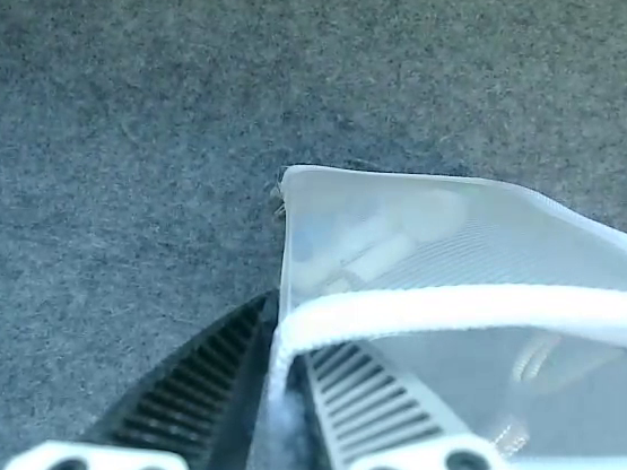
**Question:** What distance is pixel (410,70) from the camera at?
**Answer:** approximately 0.307 m

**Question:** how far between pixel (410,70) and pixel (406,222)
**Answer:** approximately 0.095 m

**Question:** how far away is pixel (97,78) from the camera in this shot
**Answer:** approximately 0.297 m

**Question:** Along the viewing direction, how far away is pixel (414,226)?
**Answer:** approximately 0.277 m

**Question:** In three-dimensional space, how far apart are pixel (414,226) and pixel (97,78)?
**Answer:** approximately 0.203 m

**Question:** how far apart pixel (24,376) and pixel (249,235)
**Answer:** approximately 0.149 m

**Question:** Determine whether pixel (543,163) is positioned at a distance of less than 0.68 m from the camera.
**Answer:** yes

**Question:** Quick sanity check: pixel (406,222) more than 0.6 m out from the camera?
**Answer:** no

